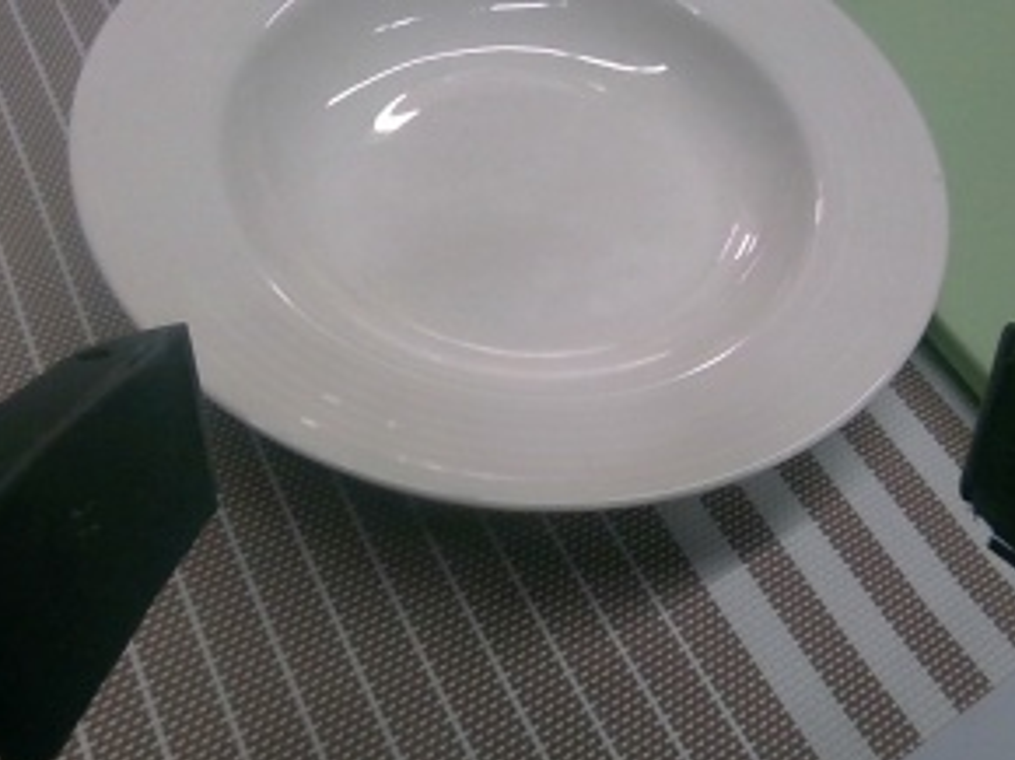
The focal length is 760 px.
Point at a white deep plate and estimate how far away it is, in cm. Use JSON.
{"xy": [530, 236], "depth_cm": 20.6}
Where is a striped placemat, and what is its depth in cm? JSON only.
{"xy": [411, 667], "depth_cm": 15.8}
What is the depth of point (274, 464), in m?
0.175
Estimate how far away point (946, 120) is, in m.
0.252
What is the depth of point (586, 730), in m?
0.156
